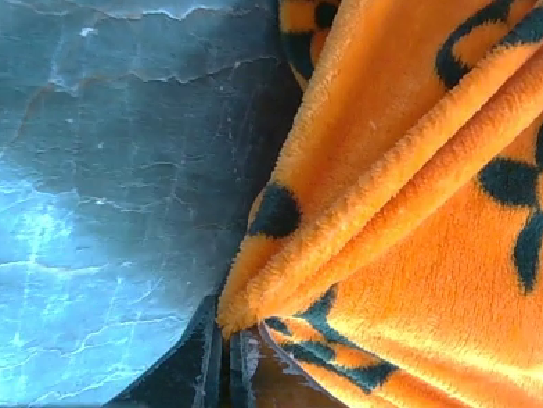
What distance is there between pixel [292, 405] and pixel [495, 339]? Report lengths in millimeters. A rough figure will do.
about 105 mm
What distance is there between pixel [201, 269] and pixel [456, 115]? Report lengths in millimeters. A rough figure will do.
about 146 mm
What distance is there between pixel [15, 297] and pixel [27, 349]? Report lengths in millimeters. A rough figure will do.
about 28 mm
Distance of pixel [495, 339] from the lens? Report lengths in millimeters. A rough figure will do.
about 159 mm
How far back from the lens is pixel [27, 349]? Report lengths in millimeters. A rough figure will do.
about 194 mm
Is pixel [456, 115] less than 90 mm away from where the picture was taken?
no
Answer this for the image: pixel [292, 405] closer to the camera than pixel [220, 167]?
yes
